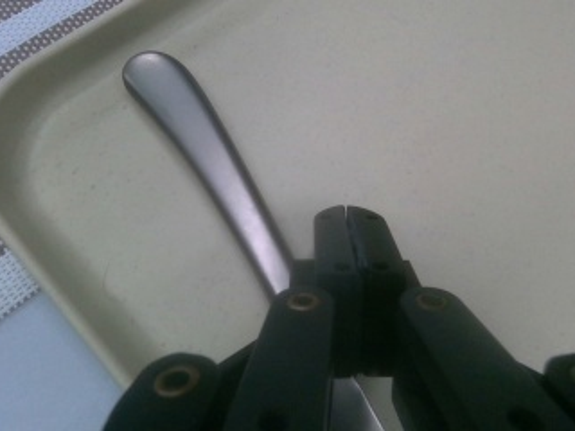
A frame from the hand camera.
Prompt: I want to know how far the metal utensil handle @ (205, 151) is from the camera. Give it in cm. Leave out the unit.
Response: 11.9

Prompt: By what amount is the surface at (421, 115) deeper than the surface at (369, 329) (cm)? Leave out the unit.
Response: 5.1

Prompt: Quick one: depth of the surface at (274, 22) (cm)? Leave out the unit.
Response: 13.4

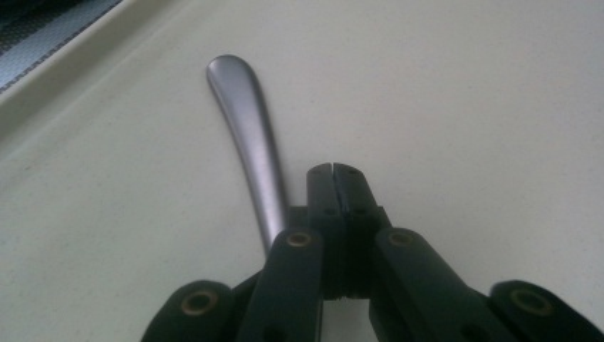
Prompt: I want to know how far the surface at (386, 309) is from the camera. Give it in cm. Leave out the unit.
Response: 6.7

Prompt: Quick one: depth of the surface at (54, 232) (cm)? Leave out the unit.
Response: 10.3

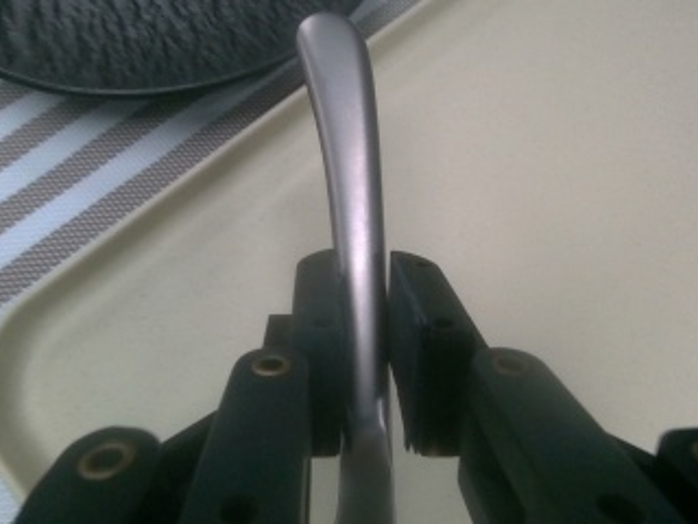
Prompt: I want to know how far the metal utensil handle @ (352, 206) is from the camera. Give it in cm. Leave out the unit.
Response: 9.7

Prompt: Quick one: depth of the surface at (350, 341) (cm)? Leave out the unit.
Response: 9.3

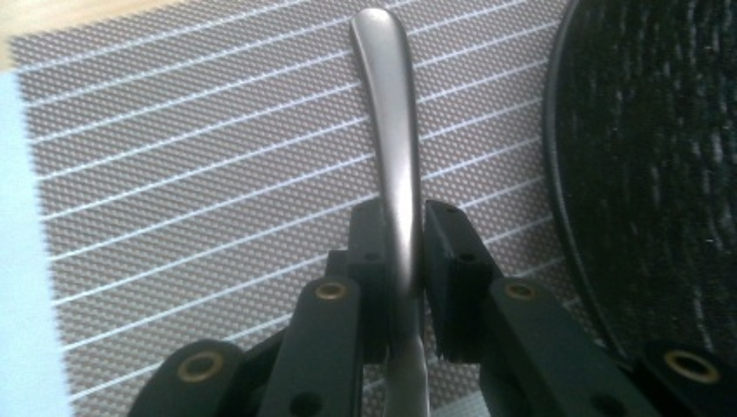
Prompt: I want to know how far the dark round plate @ (652, 157) is from the camera. Give it in cm. Leave out the unit.
Response: 11.0

Prompt: Quick one: depth of the grey metal utensil @ (395, 148) (cm)? Leave out the unit.
Response: 10.4

